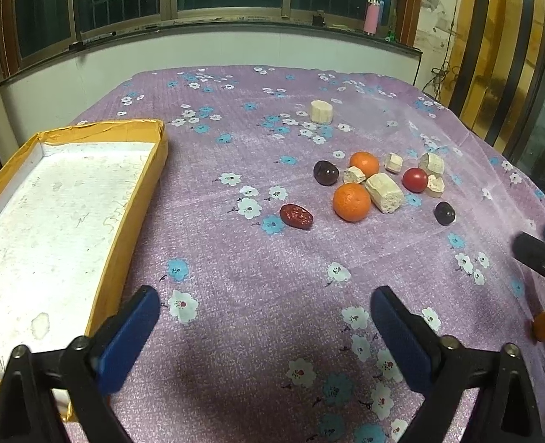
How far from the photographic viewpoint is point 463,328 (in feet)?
0.51

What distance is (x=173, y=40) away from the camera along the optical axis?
0.97 metres

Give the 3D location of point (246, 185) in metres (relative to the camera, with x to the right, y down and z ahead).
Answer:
(-0.026, -0.036, 0.257)

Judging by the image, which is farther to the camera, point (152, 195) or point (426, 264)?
point (152, 195)

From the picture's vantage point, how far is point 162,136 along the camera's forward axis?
249 mm

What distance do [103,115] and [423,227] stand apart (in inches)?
20.92

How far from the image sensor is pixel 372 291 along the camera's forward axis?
0.598 feet

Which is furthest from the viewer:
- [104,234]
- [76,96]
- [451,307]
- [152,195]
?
[76,96]

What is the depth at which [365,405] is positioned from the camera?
0.12 metres

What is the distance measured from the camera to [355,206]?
0.707 feet

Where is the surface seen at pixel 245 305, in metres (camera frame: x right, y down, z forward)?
(-0.018, 0.058, 0.170)

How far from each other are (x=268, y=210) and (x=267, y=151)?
0.10m

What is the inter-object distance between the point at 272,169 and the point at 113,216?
173mm

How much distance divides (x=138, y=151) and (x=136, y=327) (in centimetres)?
26.8

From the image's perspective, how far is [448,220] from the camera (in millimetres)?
233

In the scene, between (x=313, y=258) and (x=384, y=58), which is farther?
(x=384, y=58)

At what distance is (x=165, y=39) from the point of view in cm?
96.2

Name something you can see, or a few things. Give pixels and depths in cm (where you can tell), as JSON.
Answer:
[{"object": "yellow tray", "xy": [29, 224]}, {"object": "bench", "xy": [226, 265], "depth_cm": 19.2}]
